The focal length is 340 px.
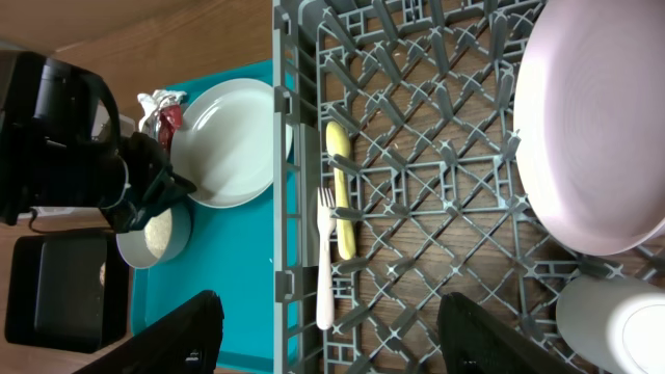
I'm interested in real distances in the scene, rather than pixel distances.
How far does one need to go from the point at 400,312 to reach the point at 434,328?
3.8cm

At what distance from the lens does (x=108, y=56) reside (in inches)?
26.08

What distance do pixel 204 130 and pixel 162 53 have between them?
20.2cm

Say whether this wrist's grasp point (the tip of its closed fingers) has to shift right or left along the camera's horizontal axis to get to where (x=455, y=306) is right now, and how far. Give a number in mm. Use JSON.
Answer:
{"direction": "right", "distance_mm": 31}

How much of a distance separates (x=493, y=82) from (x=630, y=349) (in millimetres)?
257

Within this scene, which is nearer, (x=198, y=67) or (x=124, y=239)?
(x=124, y=239)

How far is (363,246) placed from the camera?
1.273ft

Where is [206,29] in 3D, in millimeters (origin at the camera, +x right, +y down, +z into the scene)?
(-205, -259, 557)

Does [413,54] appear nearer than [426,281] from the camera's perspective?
No

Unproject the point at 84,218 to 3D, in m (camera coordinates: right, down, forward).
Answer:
(-0.453, 0.062, 0.618)

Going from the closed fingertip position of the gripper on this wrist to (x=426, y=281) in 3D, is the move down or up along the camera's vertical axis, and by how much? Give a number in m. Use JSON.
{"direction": "down", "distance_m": 0.066}

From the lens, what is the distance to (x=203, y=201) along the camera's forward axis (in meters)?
0.47

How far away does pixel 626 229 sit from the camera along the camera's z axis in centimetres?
19.7

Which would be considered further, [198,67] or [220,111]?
[198,67]

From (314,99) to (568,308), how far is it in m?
0.34

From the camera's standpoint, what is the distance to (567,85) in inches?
10.17

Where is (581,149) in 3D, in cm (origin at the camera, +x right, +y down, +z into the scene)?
(18.9, -2.7, 25.1)

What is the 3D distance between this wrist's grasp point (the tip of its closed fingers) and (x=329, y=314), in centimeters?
29.4

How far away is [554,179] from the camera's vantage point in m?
0.27

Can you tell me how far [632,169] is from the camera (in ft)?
0.66

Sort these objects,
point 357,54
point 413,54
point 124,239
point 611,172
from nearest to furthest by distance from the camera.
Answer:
point 611,172
point 413,54
point 357,54
point 124,239

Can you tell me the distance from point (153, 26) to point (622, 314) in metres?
0.75

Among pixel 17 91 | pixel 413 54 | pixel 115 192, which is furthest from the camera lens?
pixel 413 54

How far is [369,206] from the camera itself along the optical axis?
38.5cm

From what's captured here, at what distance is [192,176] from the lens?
499 millimetres

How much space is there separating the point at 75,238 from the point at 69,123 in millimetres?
441

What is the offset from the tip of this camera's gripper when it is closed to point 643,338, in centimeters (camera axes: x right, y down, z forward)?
(18.7, 5.6, 10.5)
